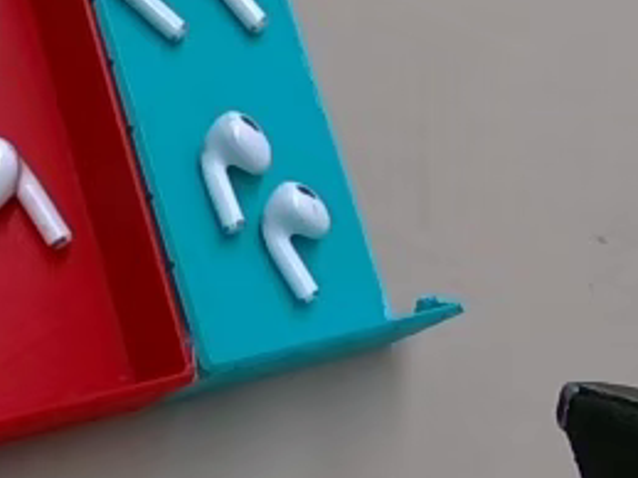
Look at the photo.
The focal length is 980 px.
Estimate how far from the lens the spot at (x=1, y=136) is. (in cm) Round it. 23 cm.
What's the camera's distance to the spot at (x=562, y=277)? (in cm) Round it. 31 cm.
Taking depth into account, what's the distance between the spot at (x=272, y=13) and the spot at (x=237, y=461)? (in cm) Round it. 13 cm.
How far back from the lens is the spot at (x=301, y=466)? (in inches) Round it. 9 in.
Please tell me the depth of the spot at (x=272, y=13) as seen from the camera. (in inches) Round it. 11 in.
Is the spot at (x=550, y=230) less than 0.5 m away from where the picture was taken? Yes.
